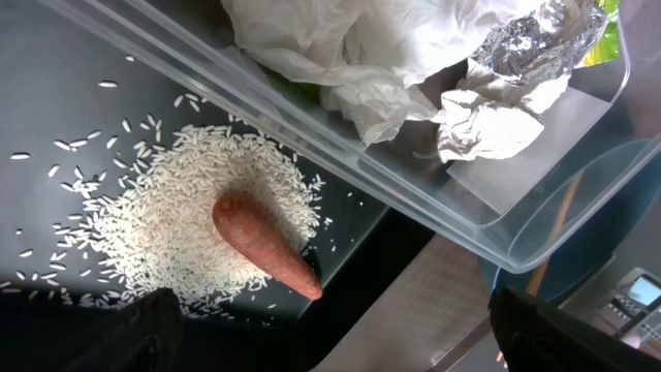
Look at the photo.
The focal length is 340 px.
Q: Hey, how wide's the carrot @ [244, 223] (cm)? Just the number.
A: 2.3
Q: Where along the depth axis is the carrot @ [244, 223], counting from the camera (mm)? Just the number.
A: 180
